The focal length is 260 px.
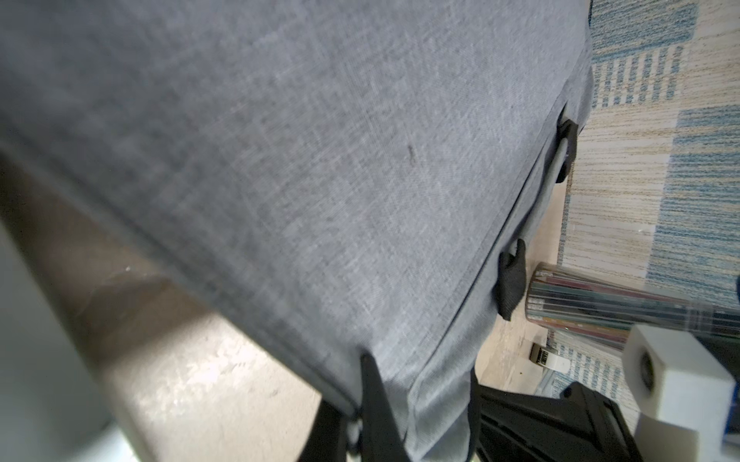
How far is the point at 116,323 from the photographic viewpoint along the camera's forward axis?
3.21 inches

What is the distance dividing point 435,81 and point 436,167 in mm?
30

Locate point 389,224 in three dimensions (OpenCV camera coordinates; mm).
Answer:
(10, -1, 94)

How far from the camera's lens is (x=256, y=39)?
0.06m

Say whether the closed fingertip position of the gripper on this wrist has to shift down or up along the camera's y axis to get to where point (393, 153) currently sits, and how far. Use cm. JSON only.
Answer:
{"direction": "up", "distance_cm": 7.4}

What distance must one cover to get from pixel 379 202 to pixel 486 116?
8.4 centimetres

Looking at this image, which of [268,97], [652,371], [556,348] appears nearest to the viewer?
[268,97]

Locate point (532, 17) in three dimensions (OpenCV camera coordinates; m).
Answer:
(0.101, -0.115, 0.152)

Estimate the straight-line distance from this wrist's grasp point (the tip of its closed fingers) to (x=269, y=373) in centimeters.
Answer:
5.0

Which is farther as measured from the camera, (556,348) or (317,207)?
(556,348)

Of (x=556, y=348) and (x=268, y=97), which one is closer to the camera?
(x=268, y=97)

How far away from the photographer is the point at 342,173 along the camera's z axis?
0.08 metres

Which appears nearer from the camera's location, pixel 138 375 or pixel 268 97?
pixel 268 97

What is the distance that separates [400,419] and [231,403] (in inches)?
3.37

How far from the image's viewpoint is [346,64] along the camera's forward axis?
0.07 m

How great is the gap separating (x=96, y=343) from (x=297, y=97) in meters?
0.09

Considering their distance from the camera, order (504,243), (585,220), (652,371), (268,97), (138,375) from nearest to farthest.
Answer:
(268,97) → (138,375) → (652,371) → (504,243) → (585,220)

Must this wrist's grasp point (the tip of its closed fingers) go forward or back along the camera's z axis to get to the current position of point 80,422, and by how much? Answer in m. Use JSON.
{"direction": "back", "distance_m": 0.021}

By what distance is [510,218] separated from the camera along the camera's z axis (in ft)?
0.61

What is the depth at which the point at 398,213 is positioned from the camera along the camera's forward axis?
3.79 inches

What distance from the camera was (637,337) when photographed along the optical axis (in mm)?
136

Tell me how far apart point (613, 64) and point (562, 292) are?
1.238ft

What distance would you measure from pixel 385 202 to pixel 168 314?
0.08 m

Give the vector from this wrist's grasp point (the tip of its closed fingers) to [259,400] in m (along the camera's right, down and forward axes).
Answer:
(-0.046, 0.024, 0.022)

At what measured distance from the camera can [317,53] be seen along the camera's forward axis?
7.0 centimetres

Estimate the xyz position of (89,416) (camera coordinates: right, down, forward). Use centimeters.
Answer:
(-8.0, 5.2, 7.5)

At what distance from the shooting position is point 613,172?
1.479 feet
